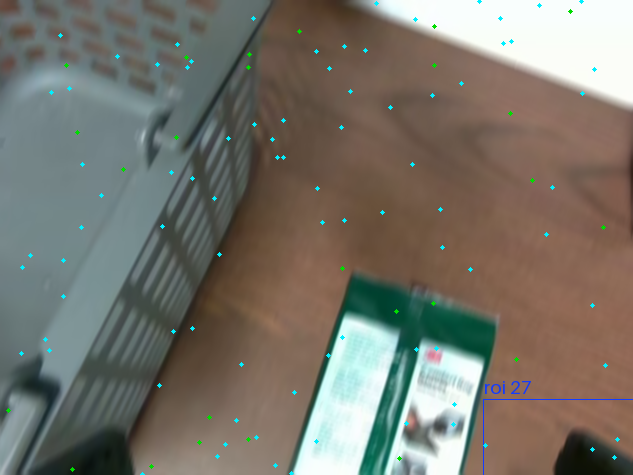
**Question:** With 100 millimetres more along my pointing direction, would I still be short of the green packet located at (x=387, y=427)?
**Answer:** Yes

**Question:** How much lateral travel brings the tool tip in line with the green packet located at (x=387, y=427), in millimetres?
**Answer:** Right 39 millimetres

